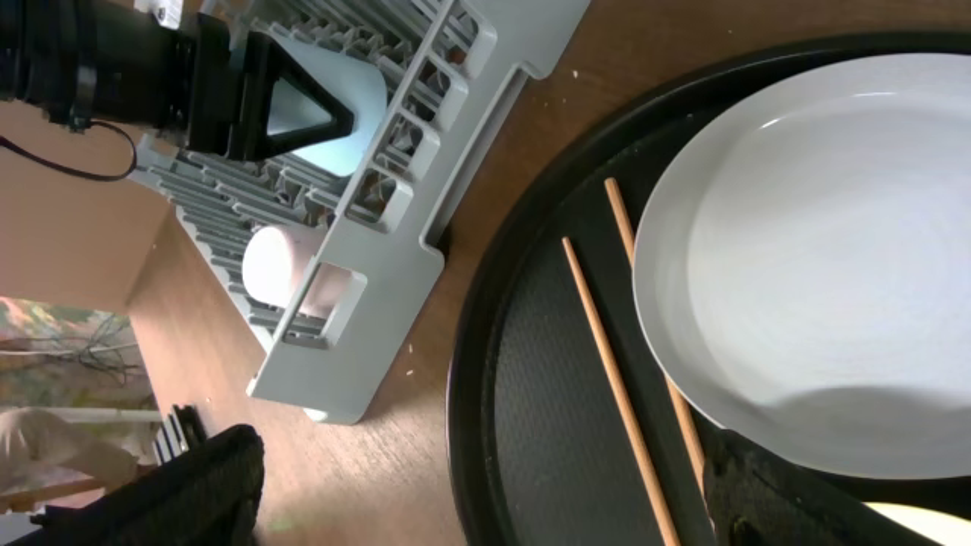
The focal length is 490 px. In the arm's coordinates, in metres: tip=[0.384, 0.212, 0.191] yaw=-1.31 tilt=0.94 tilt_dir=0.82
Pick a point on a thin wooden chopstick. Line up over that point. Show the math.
Thin wooden chopstick: pixel (653, 484)
Where the gripper would land: (711, 445)
Error right in the image ≈ -0.031 m
Error up in the image ≈ -0.019 m
Image right, in the arm's axes = (cos(yaw), sin(yaw)) = (cos(-1.31), sin(-1.31)) = (0.258, -0.966)
Image up, in the arm's axes = (-sin(yaw), cos(yaw)) = (0.966, 0.258)
Move = error right × image right + error up × image up = -0.031 × (0.258, -0.966) + (-0.019) × (0.966, 0.258) = (-0.026, 0.025) m
Goal = tip + move = (0.384, 0.212) + (-0.026, 0.025) = (0.358, 0.237) m
Distance to move = √((-0.026)² + 0.025²) = 0.036 m
Lined up to begin with (within 0.02 m)? 0.036 ≥ 0.02, so no
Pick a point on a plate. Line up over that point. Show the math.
Plate: pixel (804, 257)
Where the gripper would land: (711, 445)
Error right in the image ≈ 0.055 m
Error up in the image ≈ 0.088 m
Image right, in the arm's axes = (cos(yaw), sin(yaw)) = (cos(-1.31), sin(-1.31)) = (0.258, -0.966)
Image up, in the arm's axes = (-sin(yaw), cos(yaw)) = (0.966, 0.258)
Move = error right × image right + error up × image up = 0.055 × (0.258, -0.966) + 0.088 × (0.966, 0.258) = (0.099, -0.030) m
Goal = tip + move = (0.384, 0.212) + (0.099, -0.030) = (0.483, 0.182) m
Distance to move = √(0.099² + (-0.030)²) = 0.103 m
Lined up to begin with (within 0.02 m)? 0.103 ≥ 0.02, so no
